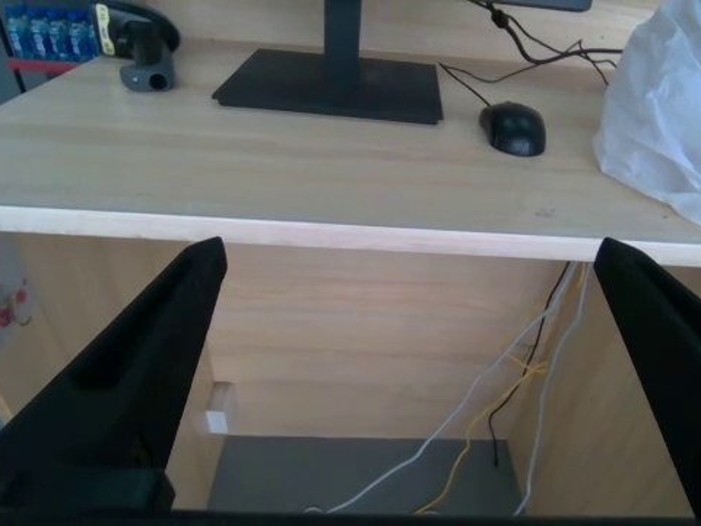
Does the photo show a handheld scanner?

Yes.

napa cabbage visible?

No.

